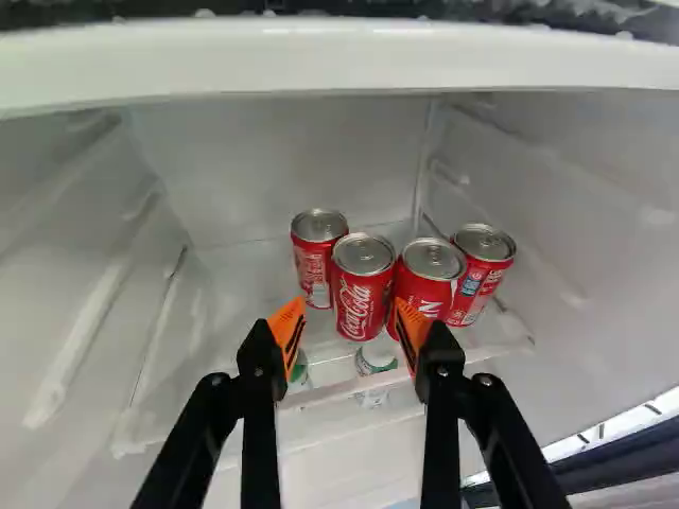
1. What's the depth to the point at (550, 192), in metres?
0.222 m.
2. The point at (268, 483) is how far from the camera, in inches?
3.2 in.
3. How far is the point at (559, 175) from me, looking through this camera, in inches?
8.3 in.
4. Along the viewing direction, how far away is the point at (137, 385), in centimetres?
23.1 cm.
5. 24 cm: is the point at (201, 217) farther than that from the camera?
Yes.
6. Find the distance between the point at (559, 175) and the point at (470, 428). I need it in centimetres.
21.6 cm.
